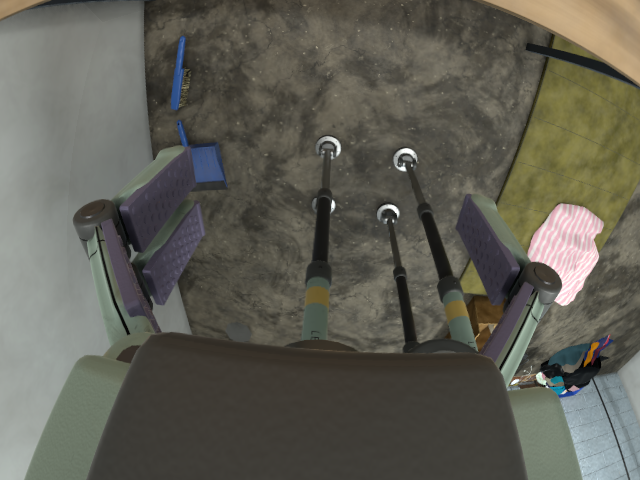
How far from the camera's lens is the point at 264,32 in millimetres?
925

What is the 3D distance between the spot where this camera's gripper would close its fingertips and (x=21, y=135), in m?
0.85

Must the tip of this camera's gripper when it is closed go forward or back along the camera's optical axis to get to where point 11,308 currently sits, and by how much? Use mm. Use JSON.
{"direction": "forward", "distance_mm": 397}

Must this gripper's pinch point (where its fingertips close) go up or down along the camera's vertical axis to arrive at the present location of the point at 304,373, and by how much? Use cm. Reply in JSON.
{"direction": "down", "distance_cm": 2.5}

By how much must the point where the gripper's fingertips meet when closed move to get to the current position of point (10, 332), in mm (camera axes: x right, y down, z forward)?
(-783, 248, 387)

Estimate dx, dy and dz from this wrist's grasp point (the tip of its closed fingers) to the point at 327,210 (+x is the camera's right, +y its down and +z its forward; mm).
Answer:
(15, -58, 668)

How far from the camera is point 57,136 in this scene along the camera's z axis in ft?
2.10

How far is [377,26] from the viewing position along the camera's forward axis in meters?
0.89

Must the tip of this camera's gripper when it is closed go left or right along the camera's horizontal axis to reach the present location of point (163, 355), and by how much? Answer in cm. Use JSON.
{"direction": "left", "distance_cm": 1.6}

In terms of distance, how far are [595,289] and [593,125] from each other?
3.988 feet

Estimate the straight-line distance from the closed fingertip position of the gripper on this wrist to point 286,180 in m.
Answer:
1.18

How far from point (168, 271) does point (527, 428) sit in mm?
119

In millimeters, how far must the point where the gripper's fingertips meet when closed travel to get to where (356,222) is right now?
1260

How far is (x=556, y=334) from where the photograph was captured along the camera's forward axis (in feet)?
6.09

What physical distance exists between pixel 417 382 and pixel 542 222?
1.64 metres

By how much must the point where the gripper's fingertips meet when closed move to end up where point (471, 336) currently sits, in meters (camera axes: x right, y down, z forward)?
(0.271, 0.191, 0.392)

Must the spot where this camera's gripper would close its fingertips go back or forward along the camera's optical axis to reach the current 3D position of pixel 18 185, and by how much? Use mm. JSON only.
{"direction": "forward", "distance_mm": 399}

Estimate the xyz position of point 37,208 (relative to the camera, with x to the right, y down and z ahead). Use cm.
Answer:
(-74.1, -8.3, 61.3)

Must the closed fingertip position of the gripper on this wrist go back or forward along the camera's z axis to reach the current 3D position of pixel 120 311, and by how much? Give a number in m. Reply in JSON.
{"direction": "back", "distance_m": 0.076}

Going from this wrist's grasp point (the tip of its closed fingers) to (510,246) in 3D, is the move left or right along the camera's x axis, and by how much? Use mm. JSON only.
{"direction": "right", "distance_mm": 61}
